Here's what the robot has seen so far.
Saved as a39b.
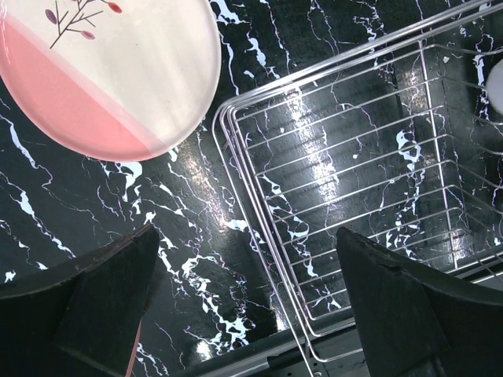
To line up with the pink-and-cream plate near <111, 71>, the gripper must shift left.
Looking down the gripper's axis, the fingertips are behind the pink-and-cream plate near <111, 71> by 20 cm.
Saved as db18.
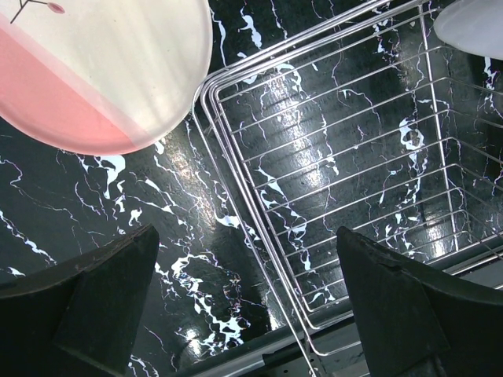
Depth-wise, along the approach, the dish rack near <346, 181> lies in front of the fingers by 15 cm.
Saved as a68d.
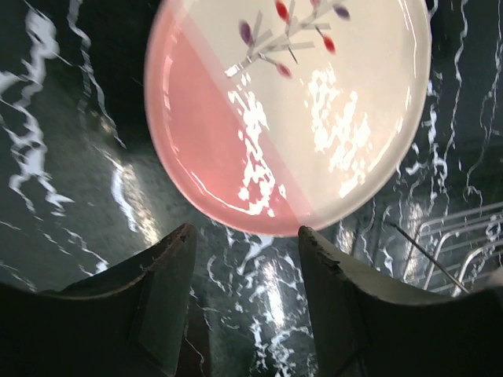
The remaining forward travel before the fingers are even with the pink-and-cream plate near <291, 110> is 10 cm.
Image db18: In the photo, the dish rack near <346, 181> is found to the right of the gripper.
